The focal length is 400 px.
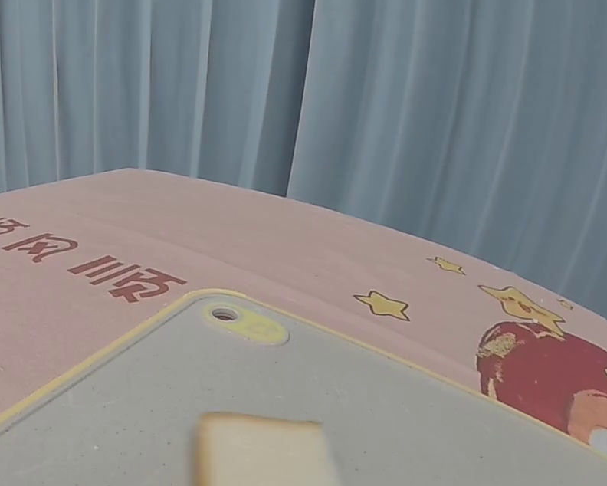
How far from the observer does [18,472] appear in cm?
8.1

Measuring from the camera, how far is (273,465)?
111 millimetres

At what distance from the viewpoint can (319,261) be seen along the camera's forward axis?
1.055 feet

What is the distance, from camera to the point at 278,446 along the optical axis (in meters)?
0.119

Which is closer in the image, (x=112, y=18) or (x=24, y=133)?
(x=112, y=18)

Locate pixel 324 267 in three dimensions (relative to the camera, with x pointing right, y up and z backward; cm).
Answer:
(1.6, -1.8, -31.1)

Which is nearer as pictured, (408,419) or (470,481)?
(470,481)

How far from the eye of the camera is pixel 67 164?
1.298 meters

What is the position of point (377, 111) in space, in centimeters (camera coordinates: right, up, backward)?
(17.0, 28.7, -93.9)

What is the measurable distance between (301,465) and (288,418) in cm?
2.8

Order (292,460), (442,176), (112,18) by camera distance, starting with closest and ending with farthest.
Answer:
1. (292,460)
2. (442,176)
3. (112,18)

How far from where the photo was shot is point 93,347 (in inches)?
6.01

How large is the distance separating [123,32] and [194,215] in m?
1.051

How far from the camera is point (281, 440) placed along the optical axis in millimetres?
122

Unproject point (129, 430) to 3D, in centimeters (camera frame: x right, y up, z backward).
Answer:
(-5.4, -6.1, -11.2)

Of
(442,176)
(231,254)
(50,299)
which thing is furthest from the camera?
(442,176)

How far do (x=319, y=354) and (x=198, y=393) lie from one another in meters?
0.069

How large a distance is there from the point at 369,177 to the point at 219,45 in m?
0.482

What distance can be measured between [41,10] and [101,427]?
1.604 meters

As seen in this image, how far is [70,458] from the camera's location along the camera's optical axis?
0.093m

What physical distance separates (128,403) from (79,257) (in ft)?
0.506

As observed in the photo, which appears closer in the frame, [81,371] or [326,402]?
[81,371]

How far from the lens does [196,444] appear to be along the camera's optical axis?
115mm
